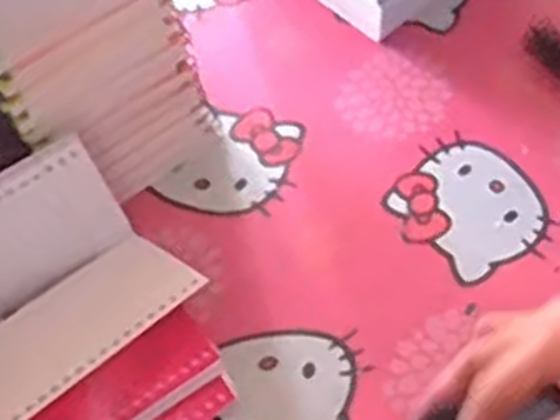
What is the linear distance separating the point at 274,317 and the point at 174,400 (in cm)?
6.3

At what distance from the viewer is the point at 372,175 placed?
1.750 ft

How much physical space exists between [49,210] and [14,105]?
2.18 inches

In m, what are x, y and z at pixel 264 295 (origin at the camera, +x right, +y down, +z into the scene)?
(-0.007, 0.044, 0.506)

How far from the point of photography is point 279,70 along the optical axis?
22.82 inches

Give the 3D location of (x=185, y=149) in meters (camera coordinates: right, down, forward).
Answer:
(-0.050, -0.034, 0.551)

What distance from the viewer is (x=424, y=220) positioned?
513mm

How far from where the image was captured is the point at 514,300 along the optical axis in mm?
476

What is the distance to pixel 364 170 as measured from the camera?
0.535 meters

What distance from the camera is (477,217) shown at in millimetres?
509

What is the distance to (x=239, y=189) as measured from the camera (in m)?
0.541

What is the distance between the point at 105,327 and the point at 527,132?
247 millimetres

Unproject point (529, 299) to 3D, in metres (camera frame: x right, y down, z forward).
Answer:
(0.126, 0.046, 0.475)

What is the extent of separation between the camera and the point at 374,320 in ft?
1.597

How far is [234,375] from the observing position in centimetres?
48.3

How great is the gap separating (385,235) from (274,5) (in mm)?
181

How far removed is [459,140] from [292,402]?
0.571 ft
